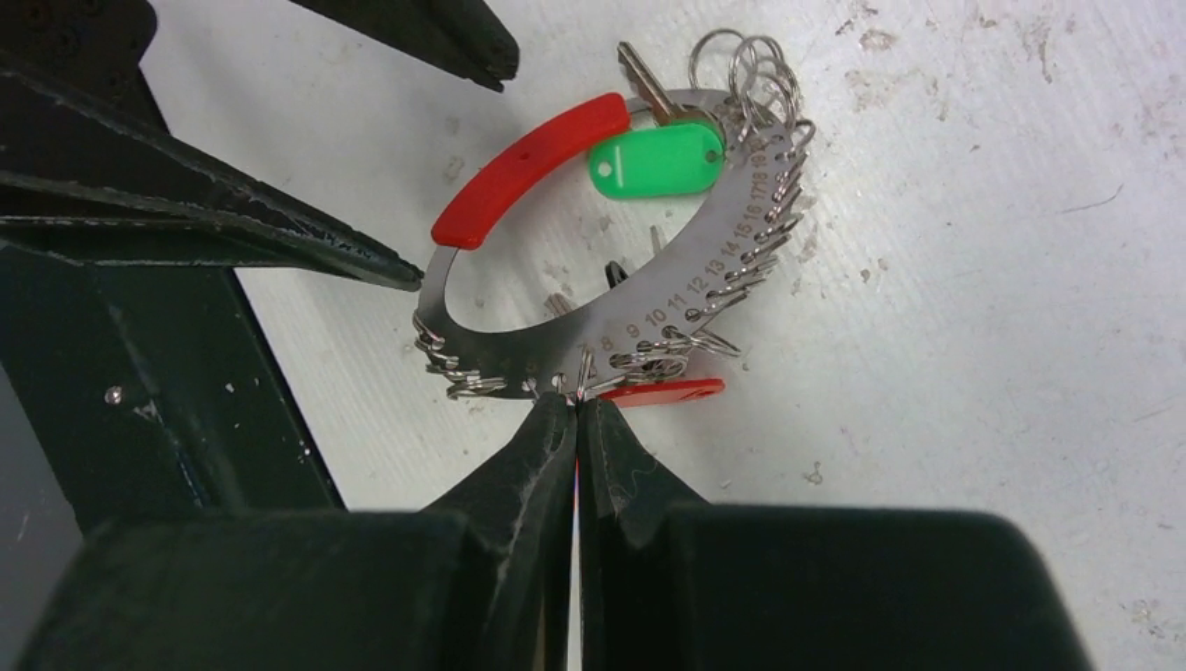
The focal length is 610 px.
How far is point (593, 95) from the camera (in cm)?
21.8
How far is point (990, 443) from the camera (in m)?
0.20
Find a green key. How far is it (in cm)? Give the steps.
Location: (656, 161)
Edges: (652, 128), (659, 197)
Span in the image = √((659 - 652)² + (197 - 128)²) = 69 px
Physical span ≈ 2.3 cm
Depth = focal length × physical span / span in the image = 610 × 2.3 / 69 = 20.3 cm
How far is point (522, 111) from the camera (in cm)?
22.4
